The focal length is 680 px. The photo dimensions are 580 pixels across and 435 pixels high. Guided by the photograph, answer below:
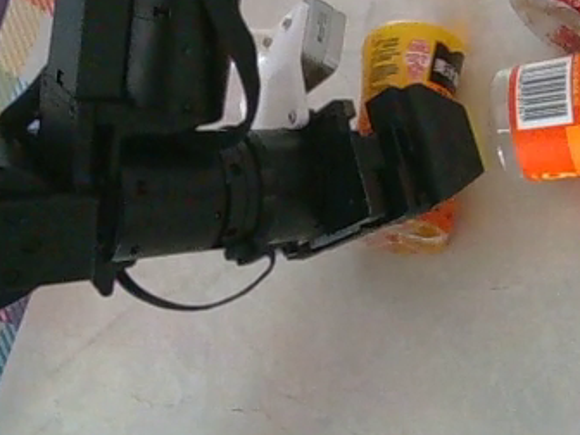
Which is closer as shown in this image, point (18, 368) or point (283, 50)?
point (283, 50)

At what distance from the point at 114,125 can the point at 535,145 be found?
0.632 feet

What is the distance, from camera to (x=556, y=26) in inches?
13.70

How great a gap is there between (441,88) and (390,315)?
133 millimetres

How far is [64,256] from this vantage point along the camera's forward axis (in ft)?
0.813

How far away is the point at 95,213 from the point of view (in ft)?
0.814

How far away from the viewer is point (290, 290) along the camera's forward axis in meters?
0.461

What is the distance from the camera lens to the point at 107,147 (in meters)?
0.254

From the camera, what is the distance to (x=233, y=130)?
0.303m

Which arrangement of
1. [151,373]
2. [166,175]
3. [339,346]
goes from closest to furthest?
[166,175] < [339,346] < [151,373]

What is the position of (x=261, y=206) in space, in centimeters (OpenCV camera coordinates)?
(-1.3, -0.5, 30.4)

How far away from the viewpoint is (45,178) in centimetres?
24.4

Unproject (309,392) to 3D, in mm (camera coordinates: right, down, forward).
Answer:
(12, 107, 421)

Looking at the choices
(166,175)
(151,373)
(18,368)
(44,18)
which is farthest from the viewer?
(44,18)

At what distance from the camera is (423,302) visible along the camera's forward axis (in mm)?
391

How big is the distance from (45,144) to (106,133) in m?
0.029

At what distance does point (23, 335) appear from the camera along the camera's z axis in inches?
26.91

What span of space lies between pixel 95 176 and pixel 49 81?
0.143ft

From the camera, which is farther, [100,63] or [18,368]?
[18,368]

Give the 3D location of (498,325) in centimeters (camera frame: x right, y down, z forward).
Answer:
(10.7, 5.5, 35.7)

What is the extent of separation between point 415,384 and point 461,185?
0.388 feet

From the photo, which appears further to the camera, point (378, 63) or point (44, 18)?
point (44, 18)

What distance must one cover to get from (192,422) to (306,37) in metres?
0.281
